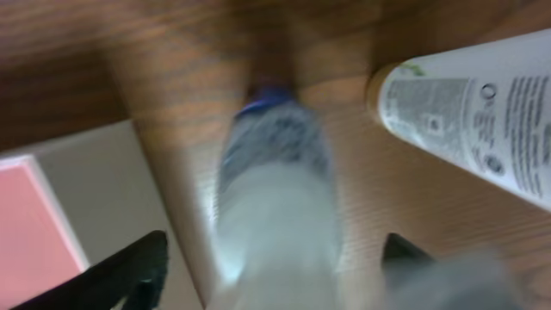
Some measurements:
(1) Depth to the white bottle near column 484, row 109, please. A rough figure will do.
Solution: 93 mm
